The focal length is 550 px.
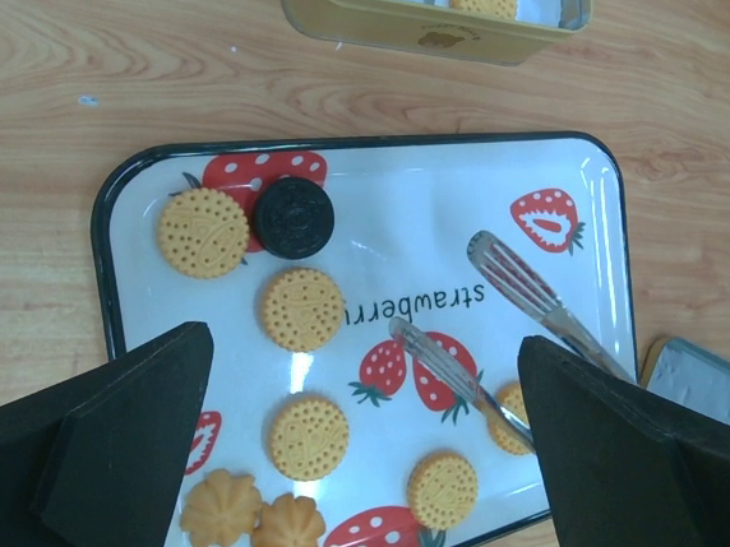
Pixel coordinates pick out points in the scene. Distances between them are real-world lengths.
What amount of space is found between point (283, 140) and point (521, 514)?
11.61 inches

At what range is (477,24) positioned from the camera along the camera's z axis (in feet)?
1.03

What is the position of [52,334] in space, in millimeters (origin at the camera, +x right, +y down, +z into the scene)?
(-156, 31, 274)

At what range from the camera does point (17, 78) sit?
0.27 metres

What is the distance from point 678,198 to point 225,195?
0.37m

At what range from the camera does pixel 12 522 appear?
68 millimetres

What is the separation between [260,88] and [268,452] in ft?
0.68

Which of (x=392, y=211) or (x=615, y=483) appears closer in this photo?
(x=615, y=483)

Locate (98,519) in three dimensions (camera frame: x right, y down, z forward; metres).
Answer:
(-0.044, 0.040, 0.090)

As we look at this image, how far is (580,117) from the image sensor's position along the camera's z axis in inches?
16.15

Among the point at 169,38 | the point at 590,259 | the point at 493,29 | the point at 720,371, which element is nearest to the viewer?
the point at 169,38

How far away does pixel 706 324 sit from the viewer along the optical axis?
1.540 feet

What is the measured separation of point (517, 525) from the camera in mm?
375

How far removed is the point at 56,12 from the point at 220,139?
9.9 cm

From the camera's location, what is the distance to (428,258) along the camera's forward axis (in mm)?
356

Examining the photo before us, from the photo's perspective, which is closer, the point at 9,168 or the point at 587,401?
the point at 587,401

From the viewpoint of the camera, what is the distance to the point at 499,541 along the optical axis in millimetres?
386

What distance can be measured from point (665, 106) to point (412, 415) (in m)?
0.33

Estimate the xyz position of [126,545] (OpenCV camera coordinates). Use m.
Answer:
(-0.044, 0.050, 0.101)

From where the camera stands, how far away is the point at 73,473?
0.08 meters

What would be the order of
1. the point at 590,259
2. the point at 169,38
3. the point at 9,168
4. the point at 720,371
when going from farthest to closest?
the point at 720,371, the point at 590,259, the point at 169,38, the point at 9,168

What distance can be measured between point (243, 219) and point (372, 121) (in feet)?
0.35

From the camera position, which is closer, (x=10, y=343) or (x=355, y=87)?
(x=10, y=343)
